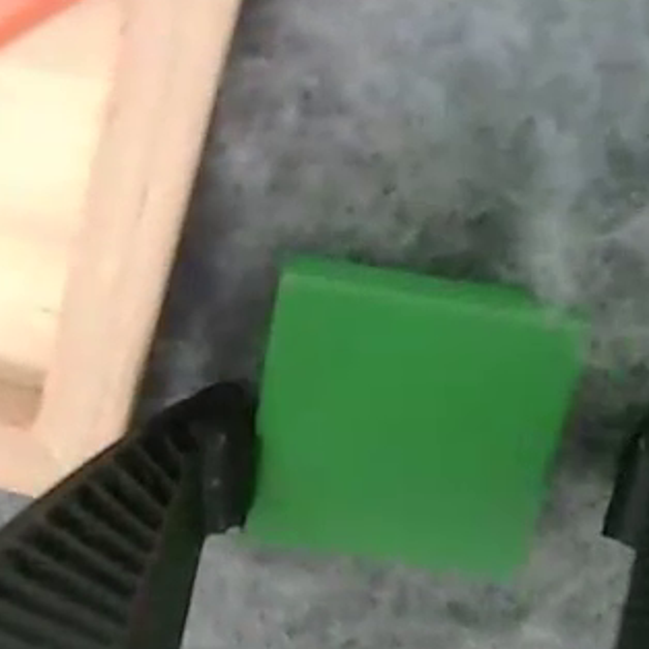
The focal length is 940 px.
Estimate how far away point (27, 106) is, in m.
0.105
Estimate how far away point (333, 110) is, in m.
0.108
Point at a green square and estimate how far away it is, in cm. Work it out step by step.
Location: (414, 391)
Edges: (262, 395), (556, 442)
Size in the image = sqrt((556 - 262)^2 + (442 - 395)^2) = 298 px
Physical size: about 3.4 cm
Depth = focal length * physical size / size in the image = 940 * 3.4 / 298 = 10.7 cm
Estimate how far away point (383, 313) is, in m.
0.104
